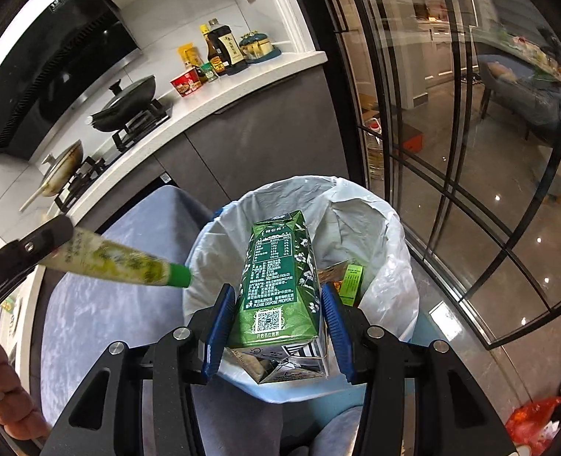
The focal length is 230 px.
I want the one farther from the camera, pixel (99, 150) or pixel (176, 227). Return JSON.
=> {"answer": "pixel (99, 150)"}
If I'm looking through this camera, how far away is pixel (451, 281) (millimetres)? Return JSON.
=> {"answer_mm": 722}
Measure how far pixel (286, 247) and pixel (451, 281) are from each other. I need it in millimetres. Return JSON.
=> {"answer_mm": 925}
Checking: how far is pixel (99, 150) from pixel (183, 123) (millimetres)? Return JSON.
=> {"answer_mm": 768}
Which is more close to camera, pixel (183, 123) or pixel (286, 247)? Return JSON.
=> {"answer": "pixel (286, 247)"}
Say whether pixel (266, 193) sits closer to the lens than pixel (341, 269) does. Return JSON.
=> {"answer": true}
